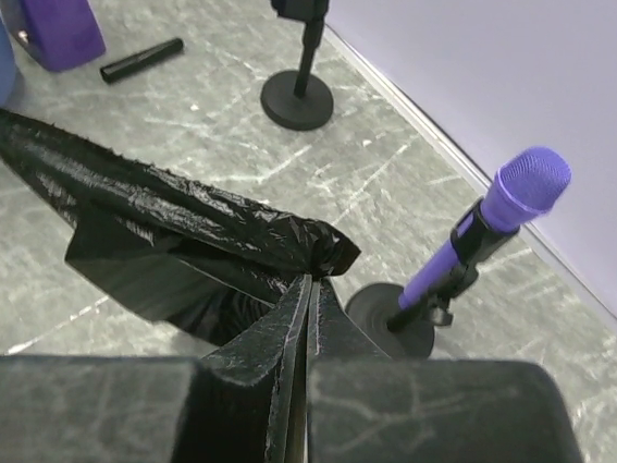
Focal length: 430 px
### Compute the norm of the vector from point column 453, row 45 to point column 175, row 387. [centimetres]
67.4 cm

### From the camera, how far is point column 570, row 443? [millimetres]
30 mm

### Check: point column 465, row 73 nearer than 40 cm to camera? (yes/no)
no

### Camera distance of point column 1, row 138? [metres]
0.176 m

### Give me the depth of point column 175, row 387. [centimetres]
3.3 cm

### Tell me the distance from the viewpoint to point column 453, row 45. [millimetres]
605 mm

